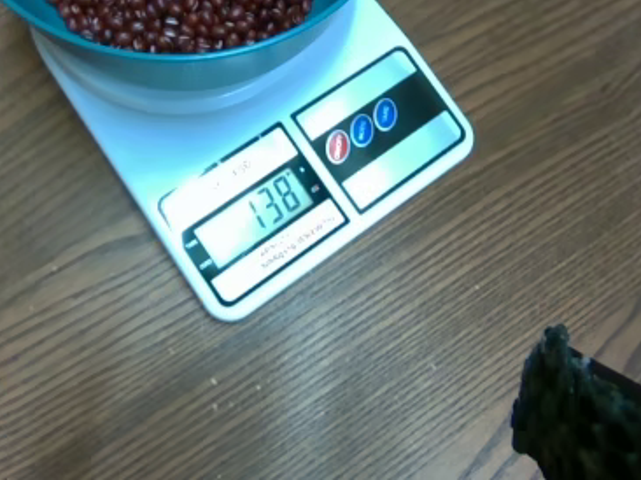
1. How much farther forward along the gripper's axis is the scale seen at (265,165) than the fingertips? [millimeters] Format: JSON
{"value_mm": 161}
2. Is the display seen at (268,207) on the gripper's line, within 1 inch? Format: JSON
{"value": false}
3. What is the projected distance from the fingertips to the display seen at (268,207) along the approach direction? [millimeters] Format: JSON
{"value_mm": 149}
